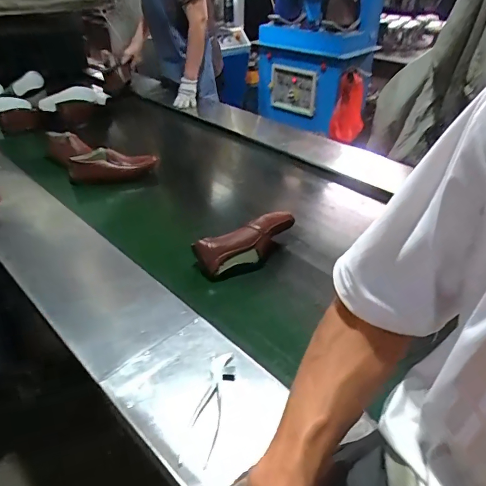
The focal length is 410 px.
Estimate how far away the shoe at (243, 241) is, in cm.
101.1
